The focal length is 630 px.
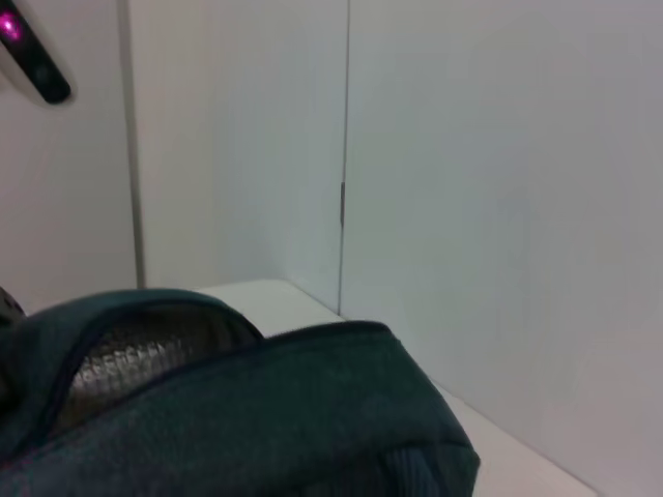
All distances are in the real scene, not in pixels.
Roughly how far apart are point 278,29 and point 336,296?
0.29 m

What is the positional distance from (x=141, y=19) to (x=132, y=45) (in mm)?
83

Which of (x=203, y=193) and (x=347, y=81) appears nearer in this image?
(x=347, y=81)

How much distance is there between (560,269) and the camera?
41.9cm

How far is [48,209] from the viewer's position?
130.1 centimetres

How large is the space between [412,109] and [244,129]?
322 millimetres

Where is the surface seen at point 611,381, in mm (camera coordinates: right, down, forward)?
(173, 83, 401)

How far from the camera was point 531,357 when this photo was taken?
0.45 meters

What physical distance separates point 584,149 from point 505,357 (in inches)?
6.59

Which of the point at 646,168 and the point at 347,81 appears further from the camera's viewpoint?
the point at 347,81

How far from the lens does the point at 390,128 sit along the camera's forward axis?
543 mm

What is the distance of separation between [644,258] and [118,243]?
3.976 ft

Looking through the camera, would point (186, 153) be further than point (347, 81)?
Yes

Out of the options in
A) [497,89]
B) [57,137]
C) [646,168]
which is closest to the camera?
[646,168]

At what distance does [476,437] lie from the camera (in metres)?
0.48

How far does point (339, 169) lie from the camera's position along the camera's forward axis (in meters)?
0.62

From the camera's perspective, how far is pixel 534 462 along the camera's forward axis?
45.5 centimetres

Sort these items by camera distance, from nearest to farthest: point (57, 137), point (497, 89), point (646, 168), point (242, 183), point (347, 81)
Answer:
point (646, 168) < point (497, 89) < point (347, 81) < point (242, 183) < point (57, 137)

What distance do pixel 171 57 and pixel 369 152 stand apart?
533 millimetres

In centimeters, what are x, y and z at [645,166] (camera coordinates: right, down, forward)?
(17.6, -4.8, 36.1)

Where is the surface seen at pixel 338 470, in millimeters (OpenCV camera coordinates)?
(0, 72, 207)

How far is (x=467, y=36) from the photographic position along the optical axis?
1.494 feet

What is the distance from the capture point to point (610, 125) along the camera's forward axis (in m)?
0.38
